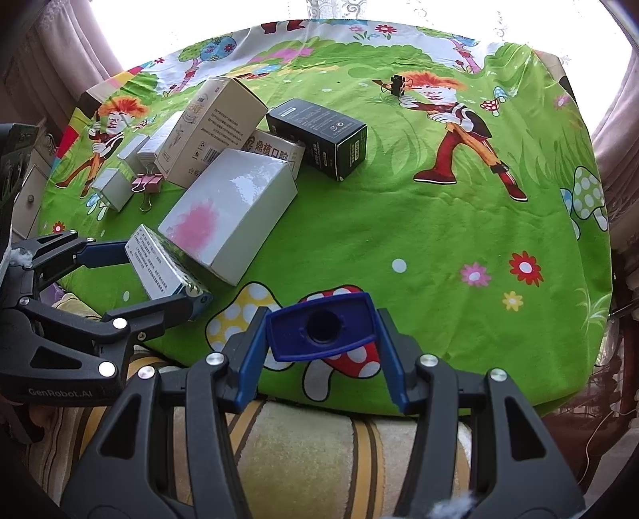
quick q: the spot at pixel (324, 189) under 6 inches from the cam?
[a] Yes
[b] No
b
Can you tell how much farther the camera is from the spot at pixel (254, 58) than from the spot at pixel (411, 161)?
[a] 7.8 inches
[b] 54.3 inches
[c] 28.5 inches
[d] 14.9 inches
a
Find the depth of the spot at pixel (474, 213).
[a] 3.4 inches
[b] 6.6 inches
b
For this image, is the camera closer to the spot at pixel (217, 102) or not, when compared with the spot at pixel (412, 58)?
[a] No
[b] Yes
b
